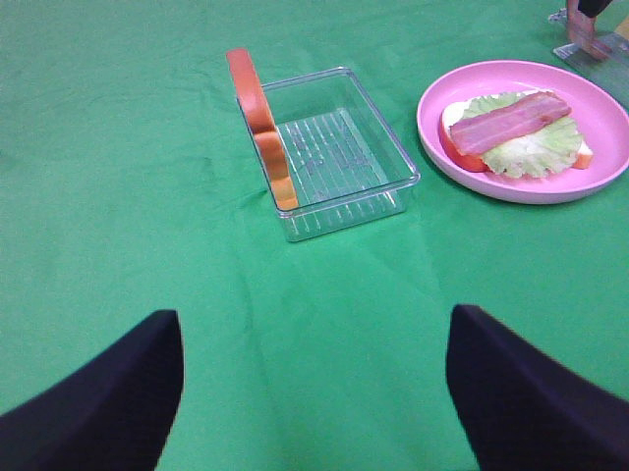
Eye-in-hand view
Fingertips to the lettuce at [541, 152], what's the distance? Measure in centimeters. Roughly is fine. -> 43 cm, roughly.
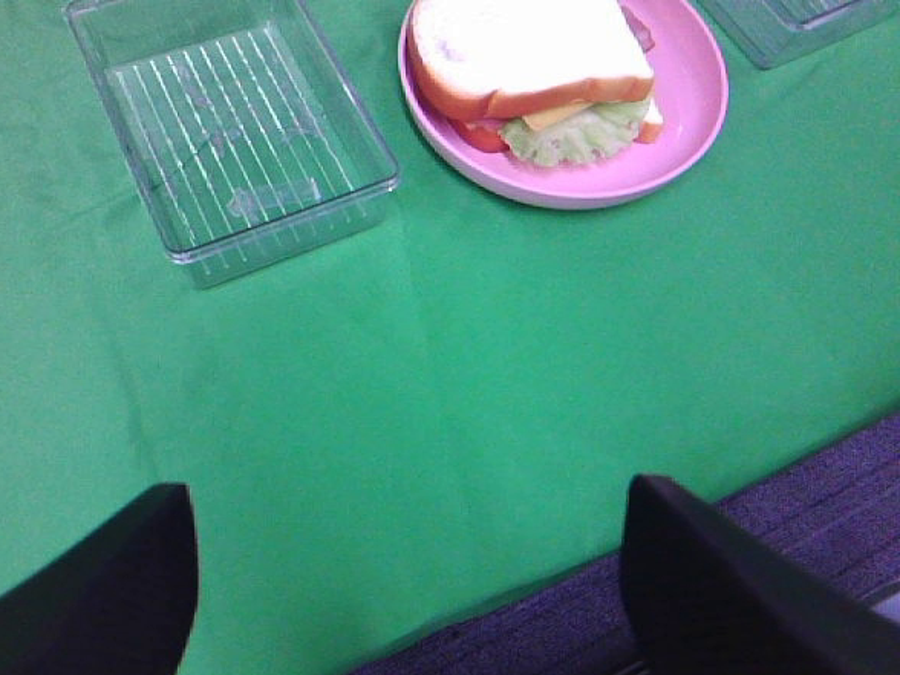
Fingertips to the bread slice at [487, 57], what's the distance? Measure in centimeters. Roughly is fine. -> 38 cm, roughly.
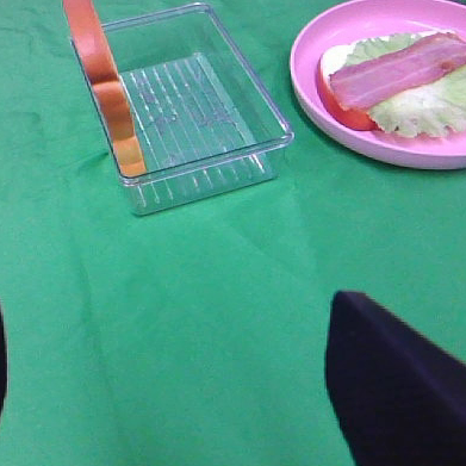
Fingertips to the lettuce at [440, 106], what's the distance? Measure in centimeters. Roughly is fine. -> 43 cm, roughly.
